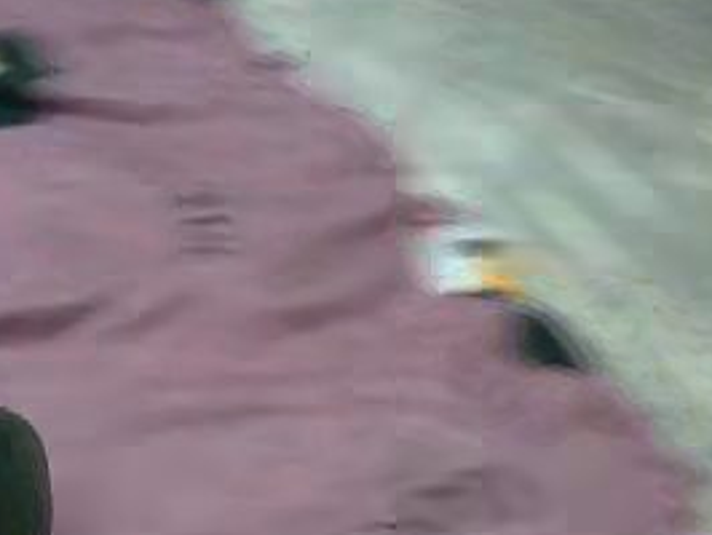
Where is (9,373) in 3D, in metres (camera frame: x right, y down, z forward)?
(-0.136, 0.041, 0.419)

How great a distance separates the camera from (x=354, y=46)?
86.3 cm

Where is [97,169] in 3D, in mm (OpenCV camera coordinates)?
(-135, -50, 572)

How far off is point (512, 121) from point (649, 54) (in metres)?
0.255

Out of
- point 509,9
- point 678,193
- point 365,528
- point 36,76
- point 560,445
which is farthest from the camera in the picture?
point 509,9

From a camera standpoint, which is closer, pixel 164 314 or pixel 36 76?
pixel 164 314

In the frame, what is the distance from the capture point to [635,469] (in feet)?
1.473

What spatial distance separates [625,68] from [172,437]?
0.669 m

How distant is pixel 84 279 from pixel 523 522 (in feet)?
0.759

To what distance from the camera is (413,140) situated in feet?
2.446

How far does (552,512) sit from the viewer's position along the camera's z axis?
369 mm

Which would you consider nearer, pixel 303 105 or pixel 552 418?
pixel 552 418

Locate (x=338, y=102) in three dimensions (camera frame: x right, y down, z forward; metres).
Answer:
(-0.013, -0.112, 0.771)

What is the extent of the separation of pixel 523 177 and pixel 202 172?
0.240m

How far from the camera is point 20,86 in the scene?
63.4 cm

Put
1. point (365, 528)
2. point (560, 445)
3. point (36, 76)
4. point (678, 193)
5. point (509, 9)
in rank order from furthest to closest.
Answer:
point (509, 9) → point (678, 193) → point (36, 76) → point (560, 445) → point (365, 528)

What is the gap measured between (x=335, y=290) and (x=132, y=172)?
0.137 m

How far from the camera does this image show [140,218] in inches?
21.23

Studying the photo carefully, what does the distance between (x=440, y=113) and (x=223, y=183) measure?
25.4 centimetres

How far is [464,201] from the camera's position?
0.686 metres

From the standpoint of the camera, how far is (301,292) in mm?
508

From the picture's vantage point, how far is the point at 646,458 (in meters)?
0.464

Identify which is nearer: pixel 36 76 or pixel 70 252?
pixel 70 252
